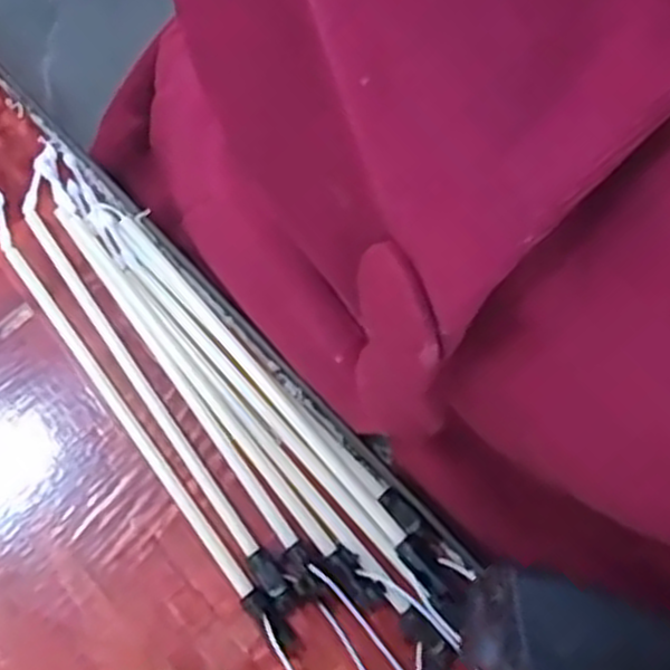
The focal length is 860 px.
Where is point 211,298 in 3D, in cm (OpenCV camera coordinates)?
(-5.4, -1.6, 37.0)

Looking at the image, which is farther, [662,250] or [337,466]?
[337,466]

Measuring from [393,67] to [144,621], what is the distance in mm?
238

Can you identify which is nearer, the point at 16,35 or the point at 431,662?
the point at 431,662

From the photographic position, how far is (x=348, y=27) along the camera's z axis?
18.2 centimetres

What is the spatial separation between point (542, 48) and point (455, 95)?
1.9 cm

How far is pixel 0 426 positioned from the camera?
0.348 m

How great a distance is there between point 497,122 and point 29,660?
268 mm

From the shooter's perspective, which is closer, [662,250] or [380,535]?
[662,250]

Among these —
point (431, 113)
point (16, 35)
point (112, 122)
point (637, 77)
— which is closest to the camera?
point (637, 77)

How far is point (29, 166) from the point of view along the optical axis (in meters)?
0.382

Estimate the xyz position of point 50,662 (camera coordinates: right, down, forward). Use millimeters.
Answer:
(-107, 123, 321)

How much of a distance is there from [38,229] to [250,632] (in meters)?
0.192

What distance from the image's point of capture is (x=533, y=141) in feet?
0.533

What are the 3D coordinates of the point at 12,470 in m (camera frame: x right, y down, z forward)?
(-0.131, 0.055, 0.342)

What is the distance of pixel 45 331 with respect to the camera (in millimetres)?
361

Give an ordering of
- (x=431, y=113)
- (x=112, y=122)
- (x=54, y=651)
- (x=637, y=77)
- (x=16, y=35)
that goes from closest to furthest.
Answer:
(x=637, y=77), (x=431, y=113), (x=54, y=651), (x=112, y=122), (x=16, y=35)

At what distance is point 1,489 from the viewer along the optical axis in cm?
34.0

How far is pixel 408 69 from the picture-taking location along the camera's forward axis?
176 mm

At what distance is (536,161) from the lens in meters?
0.163

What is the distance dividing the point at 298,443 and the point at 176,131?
0.142m

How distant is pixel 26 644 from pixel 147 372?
114mm

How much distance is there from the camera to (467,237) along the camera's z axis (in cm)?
18.2
